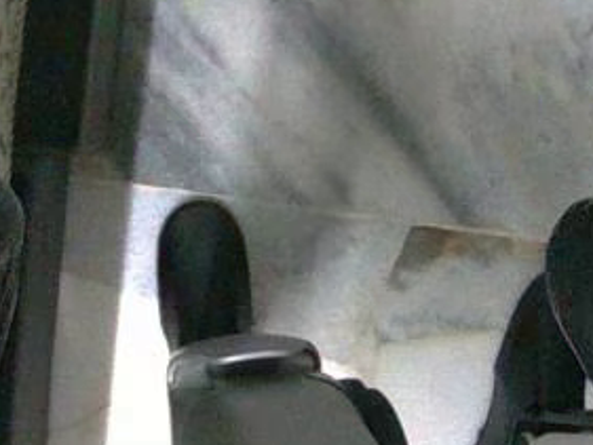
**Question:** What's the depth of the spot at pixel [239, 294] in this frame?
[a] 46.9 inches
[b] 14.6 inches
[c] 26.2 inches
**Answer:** [c] 26.2 inches

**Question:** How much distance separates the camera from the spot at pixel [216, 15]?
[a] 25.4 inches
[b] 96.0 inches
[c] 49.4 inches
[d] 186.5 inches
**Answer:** [a] 25.4 inches

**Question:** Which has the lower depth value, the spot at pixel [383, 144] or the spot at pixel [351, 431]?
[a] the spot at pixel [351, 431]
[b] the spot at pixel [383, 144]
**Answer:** [a] the spot at pixel [351, 431]

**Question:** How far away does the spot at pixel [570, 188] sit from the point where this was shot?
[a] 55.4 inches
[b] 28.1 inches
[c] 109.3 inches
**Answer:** [b] 28.1 inches

